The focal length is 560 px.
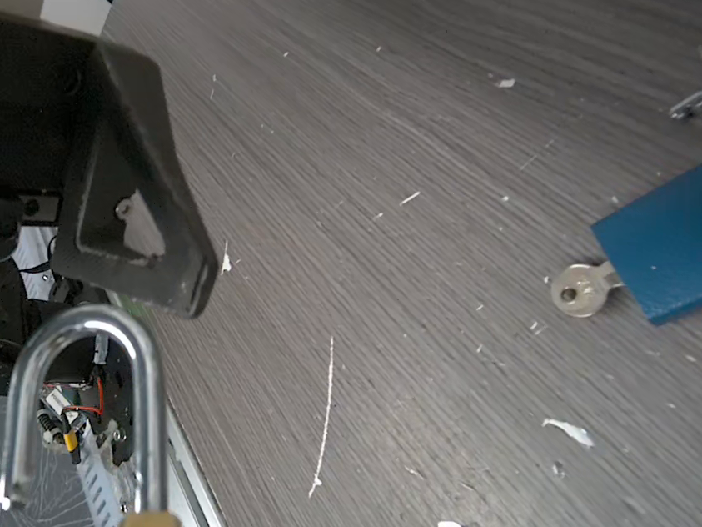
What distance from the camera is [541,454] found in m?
0.247

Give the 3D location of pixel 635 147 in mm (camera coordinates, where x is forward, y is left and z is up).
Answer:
(249, -93, 38)

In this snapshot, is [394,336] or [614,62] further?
[394,336]

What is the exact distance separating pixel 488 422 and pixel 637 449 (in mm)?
47

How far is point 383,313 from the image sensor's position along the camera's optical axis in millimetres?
294

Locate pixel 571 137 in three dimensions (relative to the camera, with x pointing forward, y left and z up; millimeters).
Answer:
(262, -77, 45)

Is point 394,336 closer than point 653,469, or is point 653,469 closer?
point 653,469

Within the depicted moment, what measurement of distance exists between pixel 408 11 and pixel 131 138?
211 mm

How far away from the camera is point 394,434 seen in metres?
0.281

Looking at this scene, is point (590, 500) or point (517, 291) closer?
point (590, 500)

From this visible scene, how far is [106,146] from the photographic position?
0.150m

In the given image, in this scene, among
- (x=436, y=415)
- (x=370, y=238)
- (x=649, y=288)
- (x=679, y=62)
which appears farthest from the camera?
(x=370, y=238)

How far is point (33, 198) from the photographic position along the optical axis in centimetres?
15.8

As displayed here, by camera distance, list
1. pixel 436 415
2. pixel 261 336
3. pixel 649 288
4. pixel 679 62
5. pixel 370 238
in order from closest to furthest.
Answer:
pixel 649 288
pixel 679 62
pixel 436 415
pixel 370 238
pixel 261 336

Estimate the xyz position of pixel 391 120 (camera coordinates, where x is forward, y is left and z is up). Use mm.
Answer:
(310, -16, 67)

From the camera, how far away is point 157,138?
5.50 inches

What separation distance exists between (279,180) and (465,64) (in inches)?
4.44

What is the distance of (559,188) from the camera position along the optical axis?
0.855 ft

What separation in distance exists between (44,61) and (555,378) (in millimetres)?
211

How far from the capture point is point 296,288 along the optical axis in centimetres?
32.8

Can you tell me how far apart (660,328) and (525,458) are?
62mm

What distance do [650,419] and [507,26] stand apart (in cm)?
15.6

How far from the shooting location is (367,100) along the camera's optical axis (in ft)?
1.050
